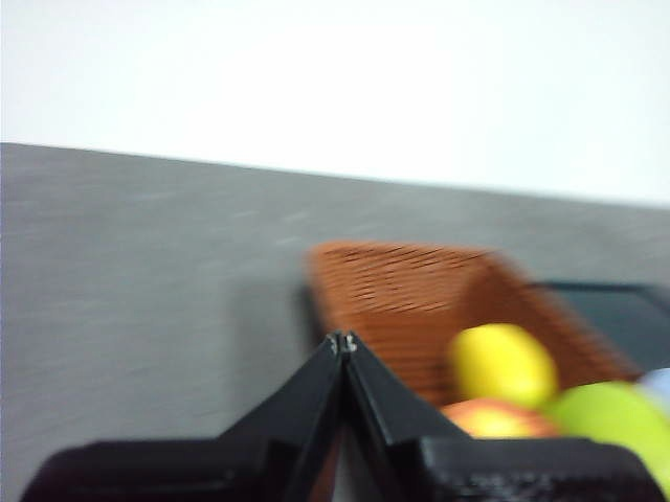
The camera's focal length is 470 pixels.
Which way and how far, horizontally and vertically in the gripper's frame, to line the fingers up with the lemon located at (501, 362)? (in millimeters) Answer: Right 101 millimeters / down 100 millimeters
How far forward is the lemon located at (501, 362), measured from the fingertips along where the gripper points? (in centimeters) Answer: 14.4 centimeters
